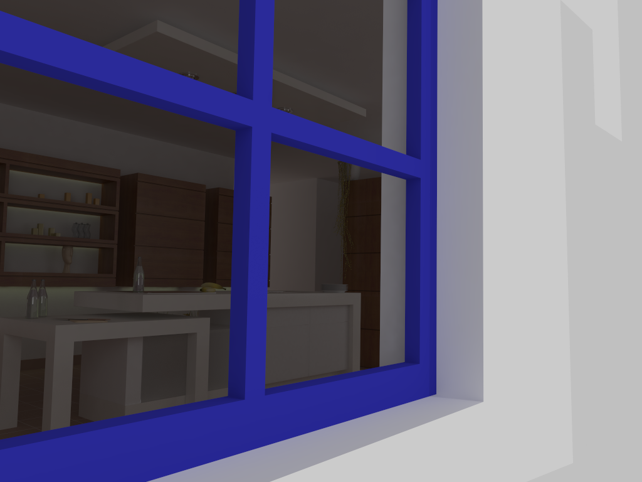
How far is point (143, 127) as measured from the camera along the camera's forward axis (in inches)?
234

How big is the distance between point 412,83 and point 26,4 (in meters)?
3.23

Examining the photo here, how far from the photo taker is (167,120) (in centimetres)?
566

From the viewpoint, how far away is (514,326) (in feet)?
3.29

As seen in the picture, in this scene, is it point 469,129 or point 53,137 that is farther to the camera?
point 53,137

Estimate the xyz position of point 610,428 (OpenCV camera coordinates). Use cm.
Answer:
(79, 51, 152)

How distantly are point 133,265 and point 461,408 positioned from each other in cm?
542

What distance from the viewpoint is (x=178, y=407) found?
570mm

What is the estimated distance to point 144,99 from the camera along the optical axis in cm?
54

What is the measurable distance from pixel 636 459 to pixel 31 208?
5.27 m

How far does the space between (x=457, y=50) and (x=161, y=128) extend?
5.47 m

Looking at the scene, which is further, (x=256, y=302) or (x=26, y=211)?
(x=26, y=211)

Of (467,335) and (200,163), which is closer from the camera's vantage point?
(467,335)

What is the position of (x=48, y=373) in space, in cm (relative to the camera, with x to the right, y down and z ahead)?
(-141, 68, 288)

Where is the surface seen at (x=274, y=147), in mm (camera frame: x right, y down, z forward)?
(-560, -1132, 6758)

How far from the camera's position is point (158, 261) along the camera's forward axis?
6021 mm

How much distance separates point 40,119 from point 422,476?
5748mm

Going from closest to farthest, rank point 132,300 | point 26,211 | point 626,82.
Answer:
point 626,82 → point 132,300 → point 26,211

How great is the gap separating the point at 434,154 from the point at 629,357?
1195 millimetres

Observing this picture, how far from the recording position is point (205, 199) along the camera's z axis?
6.86 meters

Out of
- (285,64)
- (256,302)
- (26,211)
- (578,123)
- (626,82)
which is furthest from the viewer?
(26,211)

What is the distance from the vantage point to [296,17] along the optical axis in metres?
3.40

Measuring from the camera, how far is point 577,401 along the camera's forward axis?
129 cm
